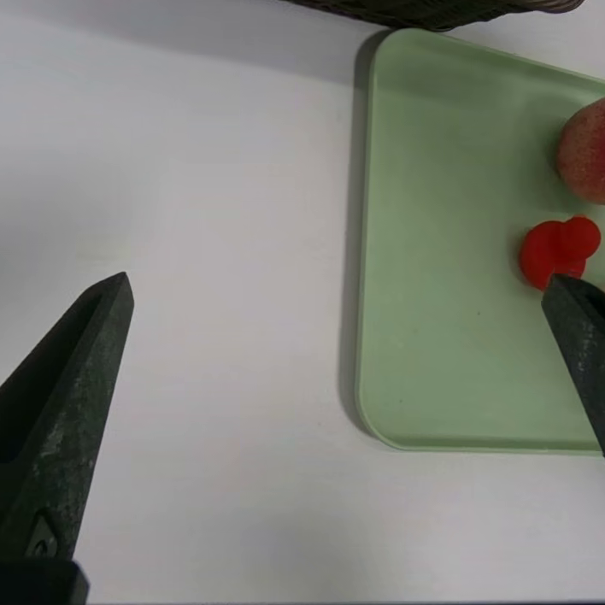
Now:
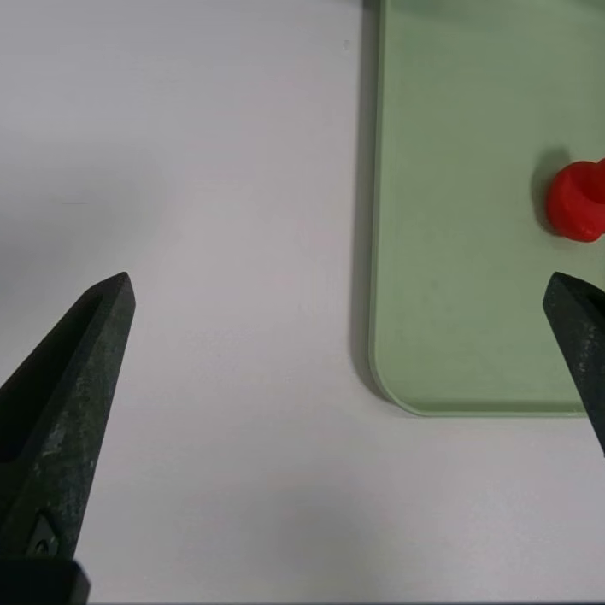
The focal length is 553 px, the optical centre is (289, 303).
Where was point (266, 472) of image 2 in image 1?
[259, 497]
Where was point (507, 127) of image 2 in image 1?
[483, 189]
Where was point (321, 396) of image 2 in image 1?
[311, 428]
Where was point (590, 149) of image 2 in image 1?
[558, 214]
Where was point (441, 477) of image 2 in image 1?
[421, 506]
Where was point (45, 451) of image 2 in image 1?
on the gripper
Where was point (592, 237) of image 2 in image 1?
hidden
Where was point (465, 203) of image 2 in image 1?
[444, 257]
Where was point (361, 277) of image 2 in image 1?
[349, 322]
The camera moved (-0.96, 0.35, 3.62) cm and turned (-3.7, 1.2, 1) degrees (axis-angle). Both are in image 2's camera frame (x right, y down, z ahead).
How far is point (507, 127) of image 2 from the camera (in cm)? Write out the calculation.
Same point in image 1: (483, 189)
Lens distortion: small
Corrected for the turn = (483, 189) rotated by (3.7, -1.2, -1) degrees = (471, 149)
Disparity in x = 471 − 507 = -36 px
Pixels from centre = 471 − 289 = 182 px
Depth = (focal length × move right − pixels from centre × move ahead) ÷ disparity = (553 × (-0.96) − 182 × 3.62) ÷ (-36) = (-530.88 − 658.84) ÷ (-36) = -1189.72 ÷ (-36) = 33.0 cm
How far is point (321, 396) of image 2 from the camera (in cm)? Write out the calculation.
Same point in image 1: (311, 428)
Lens distortion: small
Corrected for the turn = (311, 428) rotated by (3.7, -1.2, -1) degrees = (301, 391)
Disparity in x = 301 − 321 = -20 px
Pixels from centre = 301 − 289 = 12 px
Depth = (focal length × move right − pixels from centre × move ahead) ÷ disparity = (553 × (-0.96) − 12 × 3.62) ÷ (-20) = (-530.88 − 43.44) ÷ (-20) = -574.32 ÷ (-20) = 28.7 cm
